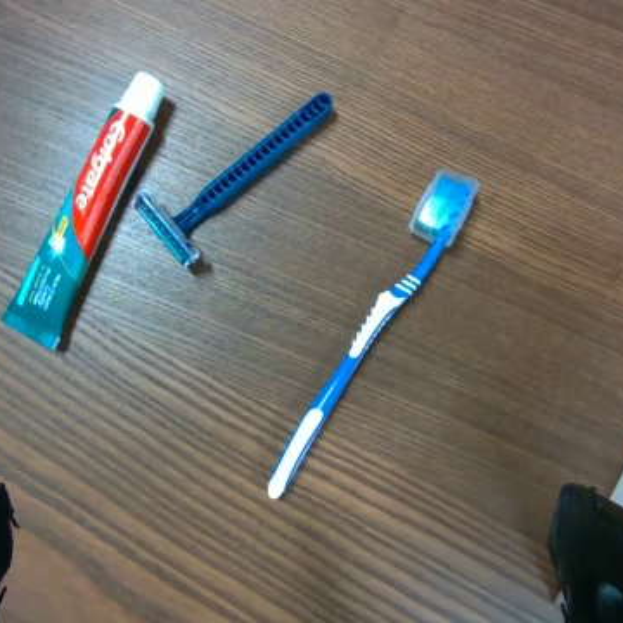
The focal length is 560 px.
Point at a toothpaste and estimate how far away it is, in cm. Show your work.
Position in the image: (44, 303)
Edge pixels: (28, 334), (161, 84)
Size in pixels = sqrt((161 - 28)**2 + (334 - 84)**2) = 283 px
Physical size ~ 14.3 cm
Depth = focal length * physical size / size in pixels = 560 * 14.3 / 283 = 28.3 cm
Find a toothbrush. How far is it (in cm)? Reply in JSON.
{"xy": [447, 199], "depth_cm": 27.8}
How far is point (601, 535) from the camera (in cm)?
8.1
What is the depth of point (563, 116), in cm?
29.5
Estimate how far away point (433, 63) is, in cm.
29.8
